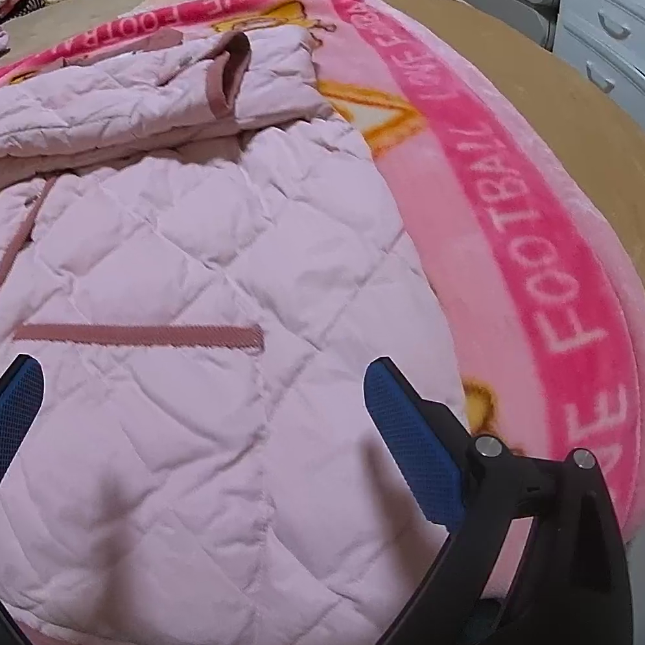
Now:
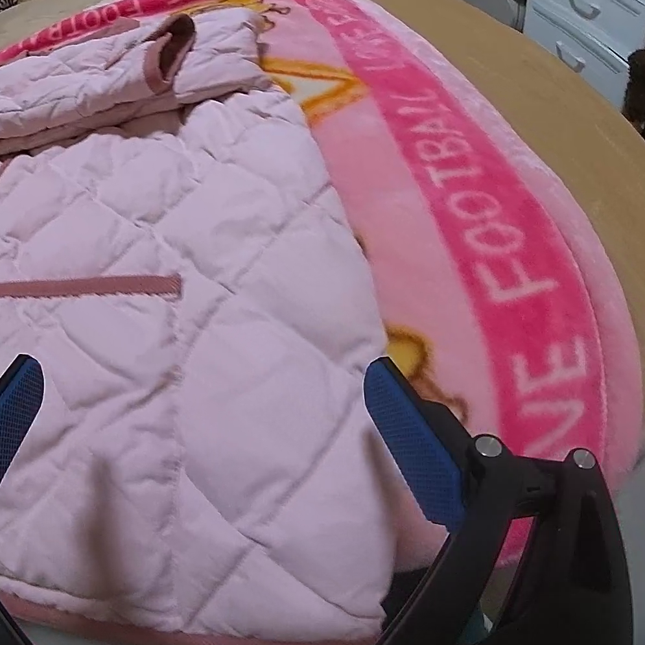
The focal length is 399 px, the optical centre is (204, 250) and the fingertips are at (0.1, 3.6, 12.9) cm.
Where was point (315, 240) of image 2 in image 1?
[399, 295]
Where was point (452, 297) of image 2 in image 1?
[515, 348]
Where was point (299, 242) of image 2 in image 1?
[383, 296]
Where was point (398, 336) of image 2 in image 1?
[469, 389]
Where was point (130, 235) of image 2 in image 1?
[202, 278]
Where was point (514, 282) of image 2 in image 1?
[569, 333]
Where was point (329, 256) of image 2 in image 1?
[413, 312]
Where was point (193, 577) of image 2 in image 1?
[278, 630]
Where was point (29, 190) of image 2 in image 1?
[81, 216]
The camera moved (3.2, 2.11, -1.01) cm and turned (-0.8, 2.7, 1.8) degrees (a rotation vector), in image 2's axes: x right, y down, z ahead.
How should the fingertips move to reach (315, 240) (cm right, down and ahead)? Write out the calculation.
Same point in image 1: (399, 295)
Lens distortion: too large to triangulate
Estimated depth ≈ 19.4 cm
Right of the camera ≈ 5.6 cm
Down from the camera ≈ -0.5 cm
Offset = (right, down, depth) - fingertips = (5.6, -0.5, 19.4) - (0.1, 3.6, 12.9) = (5.5, -4.1, 6.5) cm
If I closed now, would that point be between the fingertips? no
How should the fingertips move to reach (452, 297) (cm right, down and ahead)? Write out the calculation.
Same point in image 1: (515, 348)
Lens distortion: too large to triangulate
Estimated depth ≈ 18.5 cm
Right of the camera ≈ 13.5 cm
Down from the camera ≈ 2.6 cm
Offset = (right, down, depth) - fingertips = (13.5, 2.6, 18.5) - (0.1, 3.6, 12.9) = (13.4, -1.0, 5.6) cm
If I closed now, would that point be between the fingertips? no
